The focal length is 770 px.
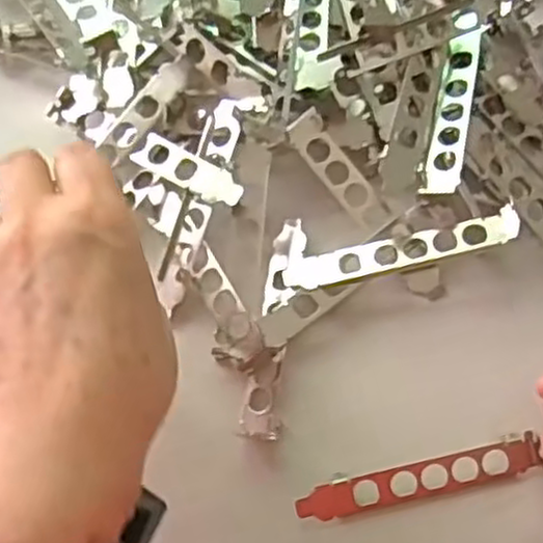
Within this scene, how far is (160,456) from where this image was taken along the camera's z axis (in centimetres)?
38.2

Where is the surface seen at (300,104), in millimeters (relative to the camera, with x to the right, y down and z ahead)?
(16, -89, 431)

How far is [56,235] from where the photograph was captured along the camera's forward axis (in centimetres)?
27.5

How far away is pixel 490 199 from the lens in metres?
0.408

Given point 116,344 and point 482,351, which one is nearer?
point 116,344

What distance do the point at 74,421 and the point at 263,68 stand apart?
255 mm

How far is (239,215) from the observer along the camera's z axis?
16.32 inches

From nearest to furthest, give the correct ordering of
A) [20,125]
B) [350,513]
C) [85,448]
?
[85,448] → [350,513] → [20,125]

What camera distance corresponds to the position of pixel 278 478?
1.228ft

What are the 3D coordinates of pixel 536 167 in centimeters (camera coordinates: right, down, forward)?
(14.2, -5.4, 41.4)

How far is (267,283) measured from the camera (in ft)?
1.331

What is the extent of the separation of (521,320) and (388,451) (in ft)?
0.320

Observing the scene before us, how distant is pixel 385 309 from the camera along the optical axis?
40.1 centimetres

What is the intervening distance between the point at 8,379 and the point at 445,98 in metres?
0.276

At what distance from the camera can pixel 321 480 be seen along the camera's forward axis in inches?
14.60

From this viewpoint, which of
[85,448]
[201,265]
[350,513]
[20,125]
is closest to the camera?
[85,448]

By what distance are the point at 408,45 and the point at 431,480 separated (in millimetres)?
225

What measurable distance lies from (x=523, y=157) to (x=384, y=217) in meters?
0.082

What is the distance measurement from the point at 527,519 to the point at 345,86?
25.0 cm

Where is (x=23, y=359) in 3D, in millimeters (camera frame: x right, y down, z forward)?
(-83, 30, 258)

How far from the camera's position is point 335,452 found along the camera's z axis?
377 mm

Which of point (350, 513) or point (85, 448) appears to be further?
point (350, 513)

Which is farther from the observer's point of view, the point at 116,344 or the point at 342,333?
the point at 342,333
